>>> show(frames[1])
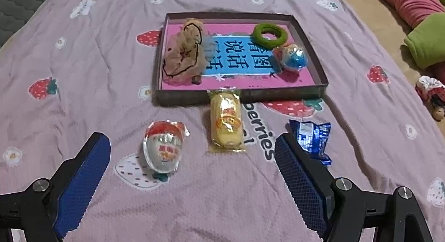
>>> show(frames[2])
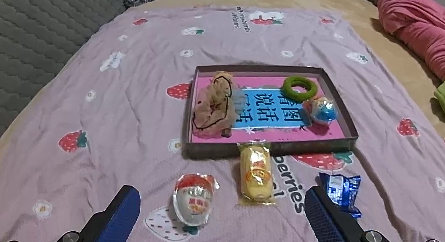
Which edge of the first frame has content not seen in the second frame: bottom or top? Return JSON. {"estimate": "bottom"}
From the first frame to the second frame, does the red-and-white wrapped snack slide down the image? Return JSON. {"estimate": "yes"}
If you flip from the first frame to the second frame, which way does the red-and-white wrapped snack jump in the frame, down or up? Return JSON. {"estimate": "down"}
